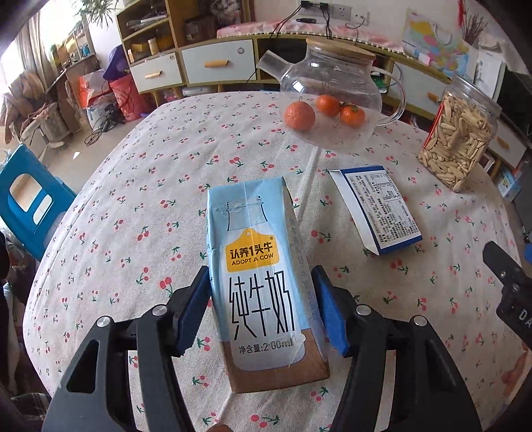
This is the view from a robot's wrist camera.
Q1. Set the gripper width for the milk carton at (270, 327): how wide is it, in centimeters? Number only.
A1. 5.0

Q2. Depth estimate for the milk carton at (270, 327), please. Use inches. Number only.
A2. 3.3

